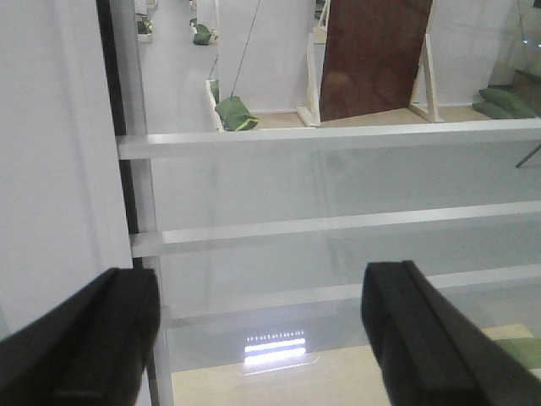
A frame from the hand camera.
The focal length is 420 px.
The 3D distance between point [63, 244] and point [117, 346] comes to 207 mm.
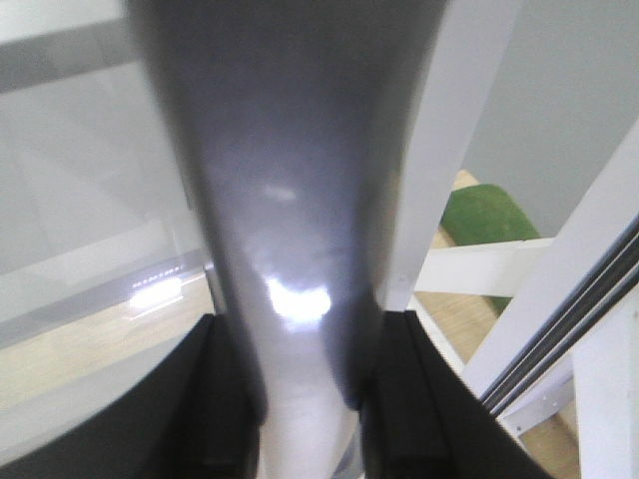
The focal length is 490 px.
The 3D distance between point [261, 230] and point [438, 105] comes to 124 mm.
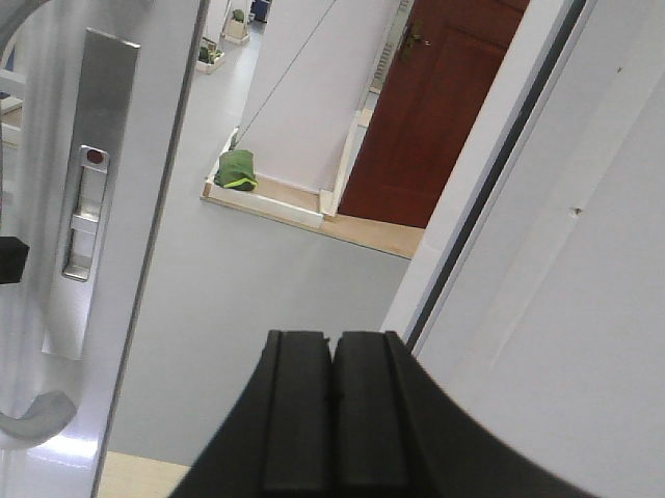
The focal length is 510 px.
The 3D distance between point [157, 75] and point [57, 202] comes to 94 mm.
